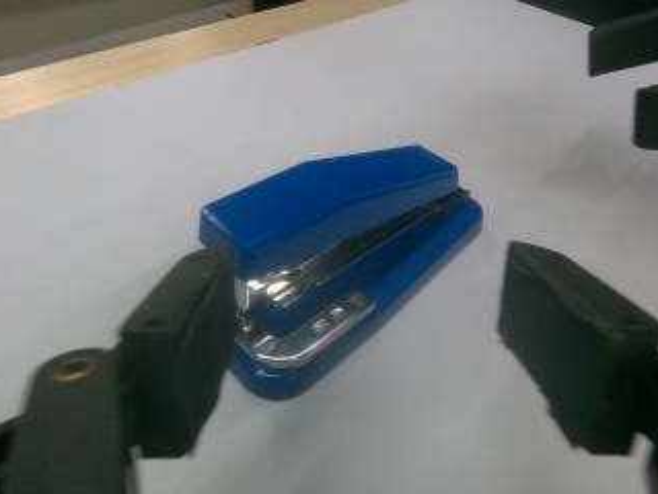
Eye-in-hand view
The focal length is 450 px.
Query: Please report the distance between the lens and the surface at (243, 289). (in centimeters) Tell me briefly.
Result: The depth of the surface at (243, 289) is 14.0 centimeters.
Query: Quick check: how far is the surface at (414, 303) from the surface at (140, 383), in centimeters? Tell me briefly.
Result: Going straight from the surface at (414, 303) to the surface at (140, 383) covers 13.5 centimeters.
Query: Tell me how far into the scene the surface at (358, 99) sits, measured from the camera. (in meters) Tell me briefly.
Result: The camera sees the surface at (358, 99) at a depth of 0.291 meters.
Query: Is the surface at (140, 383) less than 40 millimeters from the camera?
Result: No
